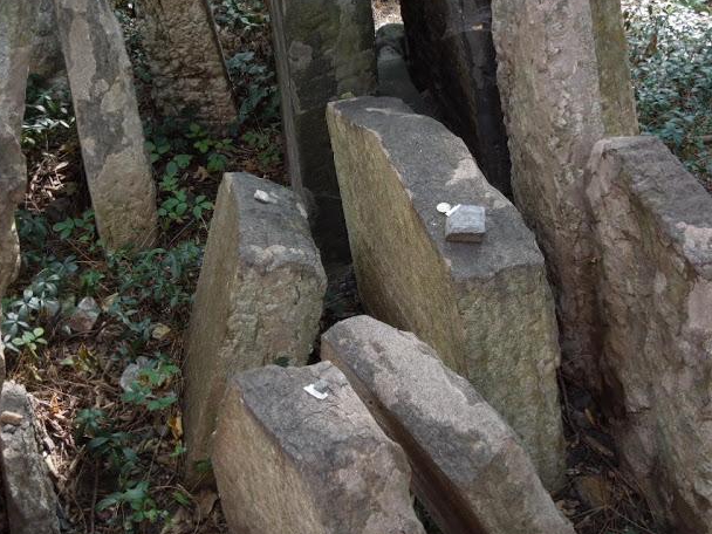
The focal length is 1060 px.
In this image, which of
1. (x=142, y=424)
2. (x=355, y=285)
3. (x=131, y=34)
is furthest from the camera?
(x=131, y=34)

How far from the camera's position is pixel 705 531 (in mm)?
2945

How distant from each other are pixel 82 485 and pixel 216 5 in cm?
273

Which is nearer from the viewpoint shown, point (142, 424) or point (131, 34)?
point (142, 424)

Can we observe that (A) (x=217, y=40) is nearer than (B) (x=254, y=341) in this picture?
No

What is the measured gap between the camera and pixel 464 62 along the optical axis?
4.07 metres

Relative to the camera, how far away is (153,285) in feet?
12.6

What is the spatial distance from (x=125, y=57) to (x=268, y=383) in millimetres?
1888

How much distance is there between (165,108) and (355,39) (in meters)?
1.02

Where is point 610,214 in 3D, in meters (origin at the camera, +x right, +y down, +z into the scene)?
(0.75, -0.15, 3.09)

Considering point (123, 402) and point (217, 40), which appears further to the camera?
point (217, 40)

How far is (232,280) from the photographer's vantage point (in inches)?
120

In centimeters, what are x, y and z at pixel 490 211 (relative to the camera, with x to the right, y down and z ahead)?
(39, -16, 309)

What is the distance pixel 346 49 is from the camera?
13.5ft

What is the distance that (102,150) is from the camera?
395 cm

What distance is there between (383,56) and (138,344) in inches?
82.8

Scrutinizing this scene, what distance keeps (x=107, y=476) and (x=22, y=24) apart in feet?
4.99

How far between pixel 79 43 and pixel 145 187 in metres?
0.59

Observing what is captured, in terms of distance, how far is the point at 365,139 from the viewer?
345 centimetres

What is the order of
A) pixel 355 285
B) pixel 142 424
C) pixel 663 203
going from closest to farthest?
pixel 663 203, pixel 142 424, pixel 355 285

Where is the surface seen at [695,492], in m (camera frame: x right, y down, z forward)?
(0.94, 0.63, 2.93)

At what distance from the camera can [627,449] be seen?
10.8 ft

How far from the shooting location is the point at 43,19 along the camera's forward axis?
4614mm
